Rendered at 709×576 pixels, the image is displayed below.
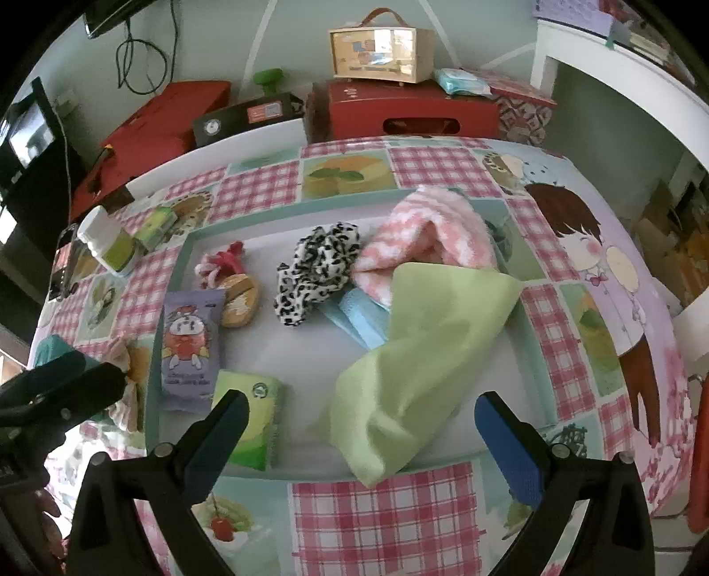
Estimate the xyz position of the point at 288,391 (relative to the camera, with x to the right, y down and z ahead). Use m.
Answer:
(-0.051, 0.056, 0.185)

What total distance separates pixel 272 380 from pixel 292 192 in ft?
0.755

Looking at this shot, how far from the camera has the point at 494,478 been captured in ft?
0.469

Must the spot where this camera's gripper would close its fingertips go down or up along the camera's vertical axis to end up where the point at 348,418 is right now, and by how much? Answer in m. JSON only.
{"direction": "down", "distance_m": 0.028}

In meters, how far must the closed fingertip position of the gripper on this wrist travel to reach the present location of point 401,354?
0.041

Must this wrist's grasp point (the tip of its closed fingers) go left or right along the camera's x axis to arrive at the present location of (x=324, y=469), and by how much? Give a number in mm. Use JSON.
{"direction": "left", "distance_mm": 24}

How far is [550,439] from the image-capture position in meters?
0.148

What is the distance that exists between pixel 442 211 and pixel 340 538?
23.4 cm

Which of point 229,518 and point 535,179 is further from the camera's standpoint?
point 535,179

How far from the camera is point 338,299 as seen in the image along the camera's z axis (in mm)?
201

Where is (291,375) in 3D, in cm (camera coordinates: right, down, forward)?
(-4.9, 4.5, 19.0)

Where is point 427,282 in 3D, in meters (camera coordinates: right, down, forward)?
(0.047, -0.021, 0.183)

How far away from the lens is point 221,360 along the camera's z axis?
0.199 metres

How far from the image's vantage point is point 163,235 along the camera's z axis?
294mm

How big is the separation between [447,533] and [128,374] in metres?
0.316

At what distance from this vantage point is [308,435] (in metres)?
0.169

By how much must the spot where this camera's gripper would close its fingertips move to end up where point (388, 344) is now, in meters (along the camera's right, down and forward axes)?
(0.017, -0.017, 0.037)

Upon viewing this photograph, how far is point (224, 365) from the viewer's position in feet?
0.645

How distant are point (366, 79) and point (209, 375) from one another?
647 millimetres

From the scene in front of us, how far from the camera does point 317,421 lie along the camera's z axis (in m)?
0.174

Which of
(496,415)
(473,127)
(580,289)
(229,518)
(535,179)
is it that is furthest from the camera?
(473,127)

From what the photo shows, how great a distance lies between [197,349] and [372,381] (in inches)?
5.18

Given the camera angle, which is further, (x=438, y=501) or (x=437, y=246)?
(x=437, y=246)

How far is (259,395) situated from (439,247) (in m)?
0.162

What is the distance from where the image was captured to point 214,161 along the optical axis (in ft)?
1.248

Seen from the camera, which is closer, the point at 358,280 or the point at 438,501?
the point at 438,501

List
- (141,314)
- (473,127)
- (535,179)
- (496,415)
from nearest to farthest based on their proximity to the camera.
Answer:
(496,415) < (141,314) < (535,179) < (473,127)
